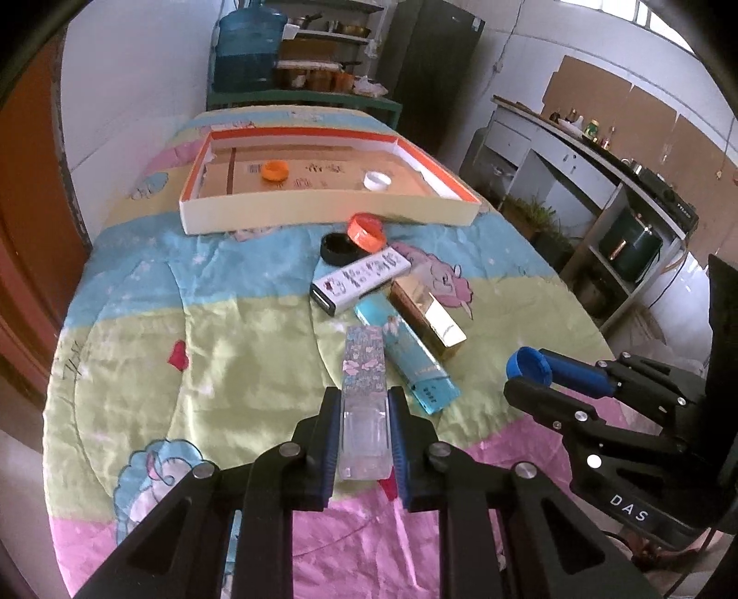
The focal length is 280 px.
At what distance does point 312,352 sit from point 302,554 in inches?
4.26

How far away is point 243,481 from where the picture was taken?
69 mm

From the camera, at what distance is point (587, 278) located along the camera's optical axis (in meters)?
1.006

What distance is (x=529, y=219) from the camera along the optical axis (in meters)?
1.179

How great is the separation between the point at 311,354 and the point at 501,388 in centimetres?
12.4

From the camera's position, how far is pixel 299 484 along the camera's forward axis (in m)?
0.069

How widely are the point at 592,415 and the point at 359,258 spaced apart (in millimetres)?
183

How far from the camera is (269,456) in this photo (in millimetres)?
76

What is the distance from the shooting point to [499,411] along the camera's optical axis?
6.25 inches

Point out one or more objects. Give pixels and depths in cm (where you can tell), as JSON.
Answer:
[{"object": "orange cap", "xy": [275, 171], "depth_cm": 25.9}, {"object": "orange lid", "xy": [367, 231], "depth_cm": 20.1}, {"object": "gold box", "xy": [426, 318], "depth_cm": 17.0}, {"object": "white printed box", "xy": [360, 279], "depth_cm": 18.8}, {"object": "black lid", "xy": [339, 249], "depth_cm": 20.8}, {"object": "transparent patterned box", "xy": [365, 369]}]

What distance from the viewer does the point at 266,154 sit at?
1.035ft

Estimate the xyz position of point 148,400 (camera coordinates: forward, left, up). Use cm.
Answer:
(11.3, 11.4, -4.1)

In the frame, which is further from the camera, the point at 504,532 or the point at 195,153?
the point at 195,153

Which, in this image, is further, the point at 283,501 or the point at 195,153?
the point at 195,153

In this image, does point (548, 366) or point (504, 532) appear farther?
point (548, 366)

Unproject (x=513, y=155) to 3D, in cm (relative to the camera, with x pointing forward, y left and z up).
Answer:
(113.9, -77.3, 87.5)

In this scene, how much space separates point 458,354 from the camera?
7.09 inches

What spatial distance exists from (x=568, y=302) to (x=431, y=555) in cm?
29.2
